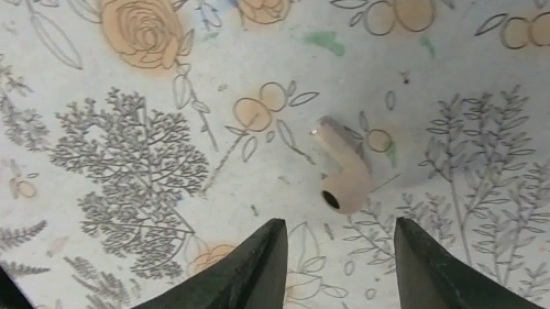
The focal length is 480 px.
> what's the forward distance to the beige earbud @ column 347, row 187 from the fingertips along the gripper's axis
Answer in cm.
Estimated 1.7 cm.
